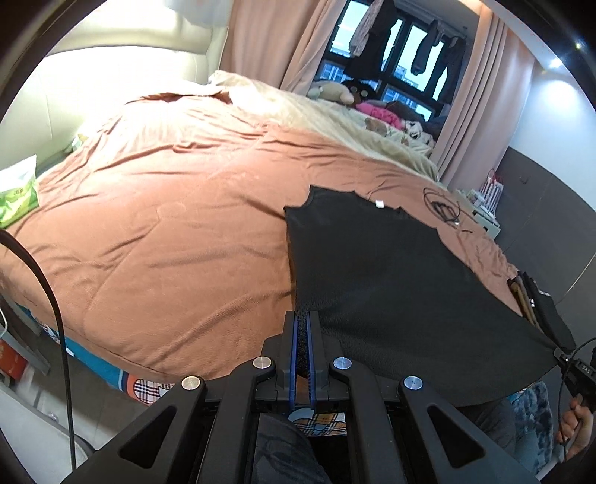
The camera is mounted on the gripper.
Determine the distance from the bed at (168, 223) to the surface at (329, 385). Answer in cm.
approx. 34.9 centimeters
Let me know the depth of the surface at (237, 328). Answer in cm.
approx. 23.3 centimeters
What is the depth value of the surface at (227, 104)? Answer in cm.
approx. 85.4 centimeters
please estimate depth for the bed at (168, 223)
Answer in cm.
approx. 32.2 centimeters
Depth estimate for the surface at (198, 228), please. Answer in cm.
approx. 33.4 centimeters
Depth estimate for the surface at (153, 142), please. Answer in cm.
approx. 48.2 centimeters
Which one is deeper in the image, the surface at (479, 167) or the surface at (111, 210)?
the surface at (479, 167)
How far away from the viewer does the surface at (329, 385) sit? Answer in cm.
approx. 7.1 centimeters
